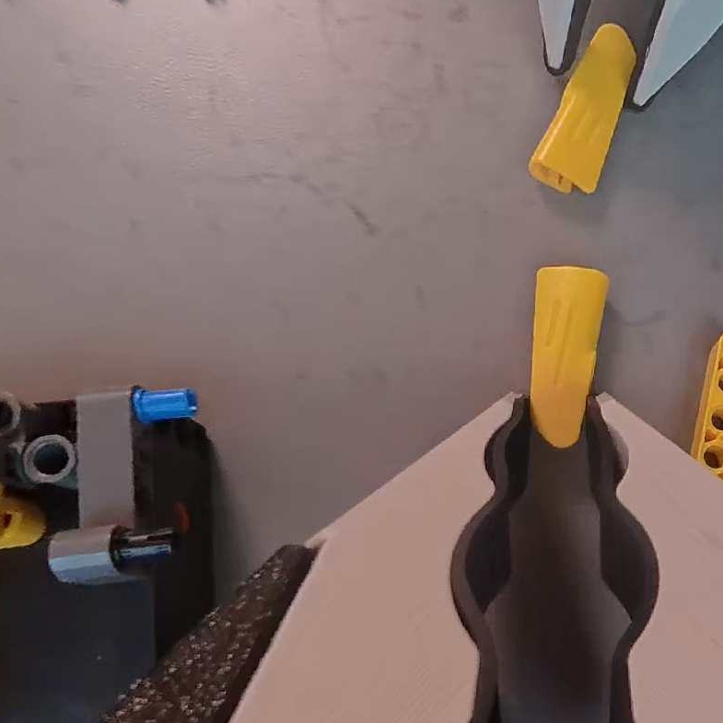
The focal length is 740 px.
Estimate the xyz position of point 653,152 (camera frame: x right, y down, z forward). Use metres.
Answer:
(0.068, -0.048, 0.167)

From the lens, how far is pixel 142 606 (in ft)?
0.42

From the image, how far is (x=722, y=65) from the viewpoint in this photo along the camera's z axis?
17.1cm

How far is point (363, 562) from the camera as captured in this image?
0.09 meters

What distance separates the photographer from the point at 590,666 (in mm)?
133

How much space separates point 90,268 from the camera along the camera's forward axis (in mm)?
180

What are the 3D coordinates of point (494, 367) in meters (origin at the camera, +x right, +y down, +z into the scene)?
(0.030, 0.001, 0.157)

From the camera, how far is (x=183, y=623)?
0.14m

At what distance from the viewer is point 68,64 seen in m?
0.20

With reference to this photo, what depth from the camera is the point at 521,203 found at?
16.8cm

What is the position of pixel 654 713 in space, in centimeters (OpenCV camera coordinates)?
(2.9, 3.4, 6.4)

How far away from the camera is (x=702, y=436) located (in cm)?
13.7
